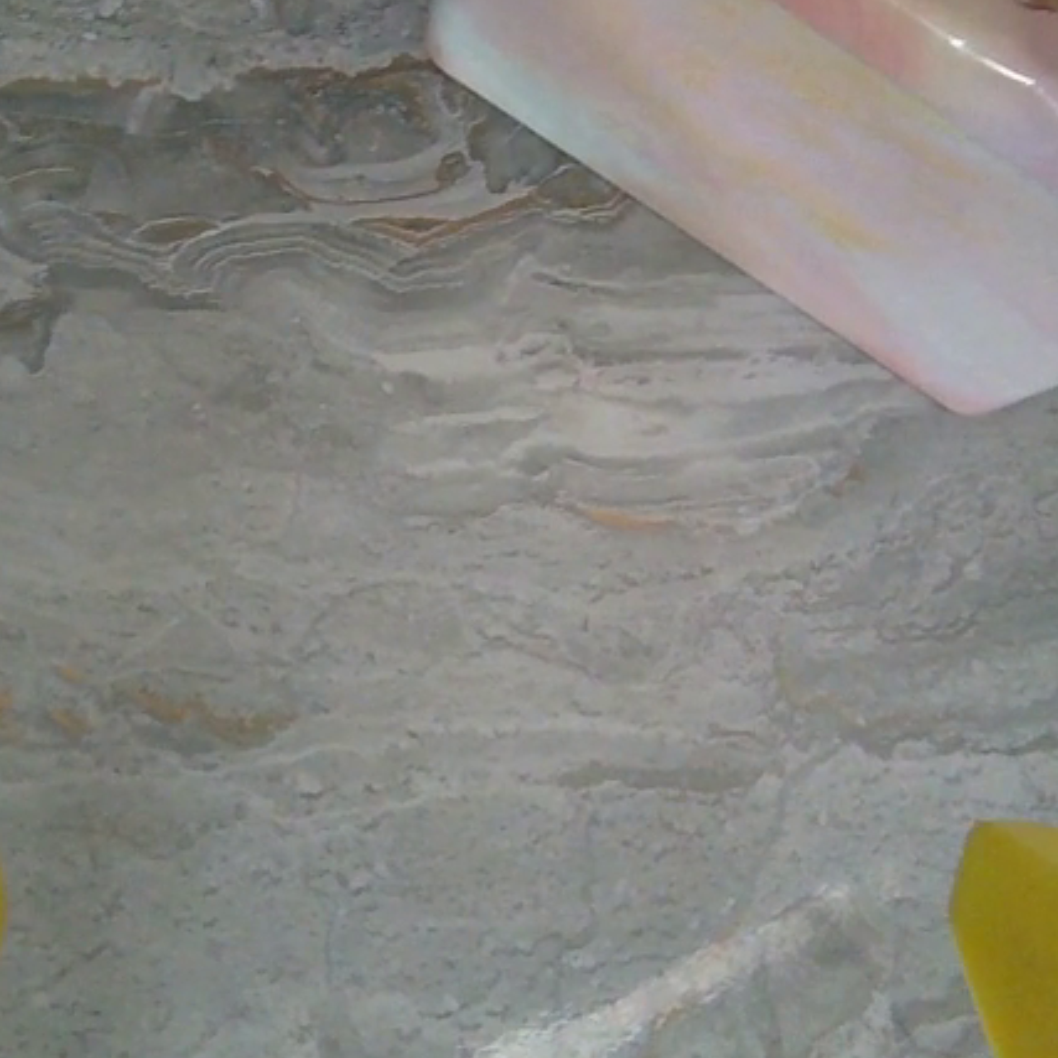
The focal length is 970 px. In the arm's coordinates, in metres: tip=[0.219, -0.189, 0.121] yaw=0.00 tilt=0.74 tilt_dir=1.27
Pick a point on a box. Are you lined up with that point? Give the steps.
Box: pixel (957, 127)
Spot straight below the gripper: (325, 807)
Offset right in the picture ≈ 0.100 m
Offset up in the picture ≈ 0.118 m
Picture right, in the arm's axes = (cos(yaw), sin(yaw)) = (cos(0.00), sin(0.00)) = (1.000, 0.000)
Picture up, in the arm's axes = (-sin(yaw), cos(yaw)) = (0.000, 1.000)
Move = offset right · picture right + offset up · picture up = 0.100 · (1.000, 0.000) + 0.118 · (0.000, 1.000) = (0.100, 0.118) m
Goal = tip + move = (0.219, -0.189) + (0.100, 0.118) = (0.319, -0.071) m
Length of the move = √(0.100² + 0.118²) = 0.155 m
Lined up (within 0.02 m)? 0.155 ≥ 0.02, so no
